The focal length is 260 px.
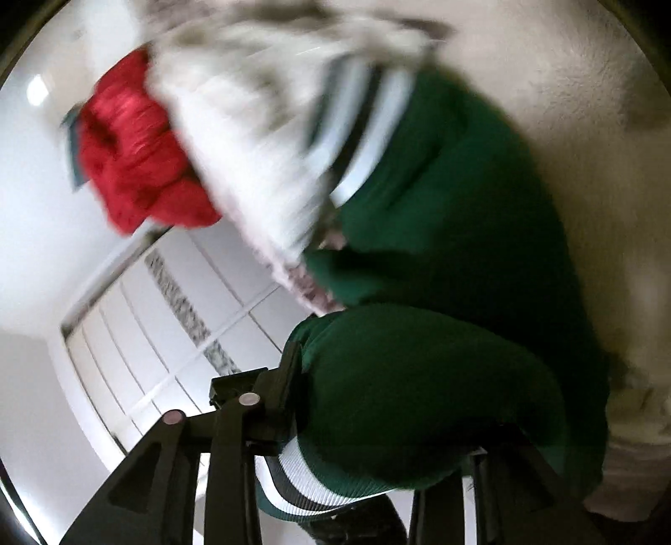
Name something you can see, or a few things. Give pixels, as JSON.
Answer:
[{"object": "red garment", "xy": [134, 167]}, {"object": "sweater", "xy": [440, 188]}, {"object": "white fluffy garment", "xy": [251, 138]}]

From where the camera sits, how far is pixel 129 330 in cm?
131.5

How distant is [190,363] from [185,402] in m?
0.266

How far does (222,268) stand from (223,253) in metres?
0.104

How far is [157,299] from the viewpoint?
1.406m

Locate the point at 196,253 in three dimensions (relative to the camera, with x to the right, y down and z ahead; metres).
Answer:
(-0.899, -0.199, 1.531)

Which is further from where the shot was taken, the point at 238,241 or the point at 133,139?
the point at 238,241

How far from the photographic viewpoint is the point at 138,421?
1.183m

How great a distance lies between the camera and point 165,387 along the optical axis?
1.282 m

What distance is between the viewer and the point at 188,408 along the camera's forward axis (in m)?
1.290

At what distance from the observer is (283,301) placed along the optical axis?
153.1 cm

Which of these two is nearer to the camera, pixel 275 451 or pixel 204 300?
pixel 275 451

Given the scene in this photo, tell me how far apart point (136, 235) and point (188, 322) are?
851 mm

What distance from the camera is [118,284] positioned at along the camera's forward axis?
1.388 m

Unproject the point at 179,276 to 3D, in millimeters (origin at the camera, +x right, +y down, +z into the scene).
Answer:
(-999, -45, 1471)

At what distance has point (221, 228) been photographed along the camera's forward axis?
1.604 meters

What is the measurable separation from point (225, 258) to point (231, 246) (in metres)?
0.087
